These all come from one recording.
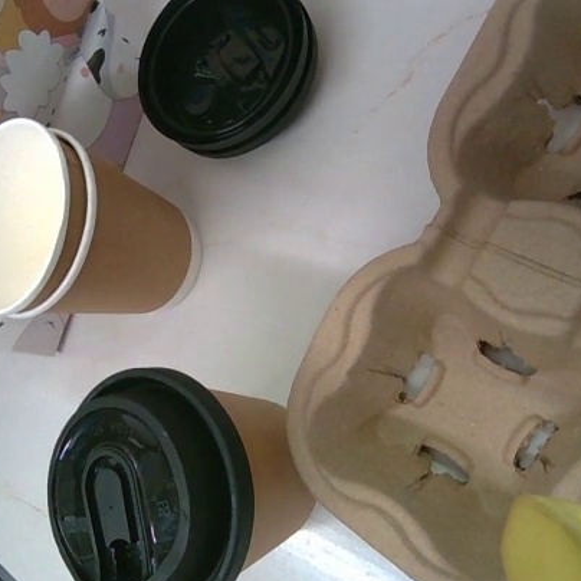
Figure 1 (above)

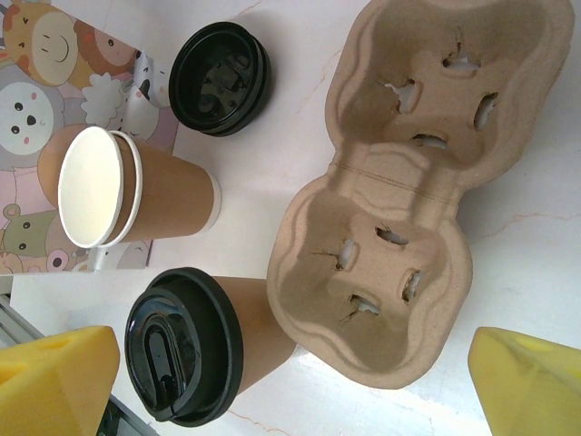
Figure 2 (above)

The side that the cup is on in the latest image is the left.
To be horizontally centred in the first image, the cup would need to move right.
